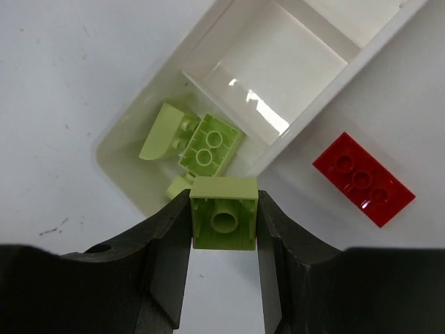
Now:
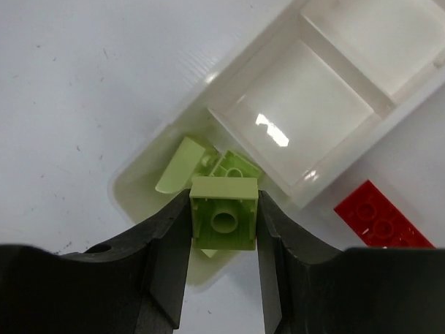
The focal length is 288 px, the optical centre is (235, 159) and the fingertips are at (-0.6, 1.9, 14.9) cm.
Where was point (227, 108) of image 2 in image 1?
[205, 74]
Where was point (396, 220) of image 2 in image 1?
[374, 170]
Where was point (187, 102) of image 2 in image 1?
[160, 64]
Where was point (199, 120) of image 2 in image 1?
[176, 85]
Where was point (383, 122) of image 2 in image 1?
[349, 66]
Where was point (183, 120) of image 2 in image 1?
[159, 83]
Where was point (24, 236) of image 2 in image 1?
[23, 216]
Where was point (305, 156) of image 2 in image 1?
[283, 115]
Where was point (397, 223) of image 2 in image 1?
[376, 173]
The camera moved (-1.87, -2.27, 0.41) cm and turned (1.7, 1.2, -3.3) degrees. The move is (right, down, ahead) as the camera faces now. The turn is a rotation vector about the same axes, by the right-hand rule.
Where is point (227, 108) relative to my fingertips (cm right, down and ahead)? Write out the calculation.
Match in image 1: (205, 74)
Lens distortion: small
Without the rotation = (205, 74) rotated by (-1.7, -1.2, 3.3) degrees = (204, 81)
Shift in y = 81 - 108 = -27 px
Pixels from centre = 81 - 159 = -78 px
Depth = (focal length × move down - pixels from centre × move ahead) / shift = (288 × (-2.27) - (-78) × 0.41) / (-27) = (-653.76 - (-31.98)) / (-27) = -621.78 / (-27) = 23.0 cm
Right of the camera = (x - centre x) × depth / focal length = (227 - 235) × 23.0 / 288 = -0.6 cm
Down from the camera = (y - centre y) × depth / focal length = (108 - 159) × 23.0 / 288 = -4.1 cm
Offset = (right, down, depth) - fingertips = (-0.6, -4.1, 23.0) - (-0.6, 1.9, 14.9) = (0.0, -6.0, 8.1) cm
If I closed now, would that point be between the fingertips? no
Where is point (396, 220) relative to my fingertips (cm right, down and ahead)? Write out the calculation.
Match in image 1: (374, 170)
Lens distortion: small
Without the rotation = (374, 170) rotated by (-1.7, -1.2, 3.3) degrees = (366, 186)
Shift in y = 186 - 220 = -34 px
Pixels from centre = 186 - 159 = 27 px
Depth = (focal length × move down - pixels from centre × move ahead) / shift = (288 × (-2.27) - 27 × 0.41) / (-34) = (-653.76 - 11.07) / (-34) = -664.83 / (-34) = 19.6 cm
Right of the camera ≈ 11.1 cm
Down from the camera ≈ 4.2 cm
Offset = (right, down, depth) - fingertips = (11.1, 4.2, 19.6) - (-0.6, 1.9, 14.9) = (11.7, 2.3, 4.7) cm
If I closed now, would that point be between the fingertips? no
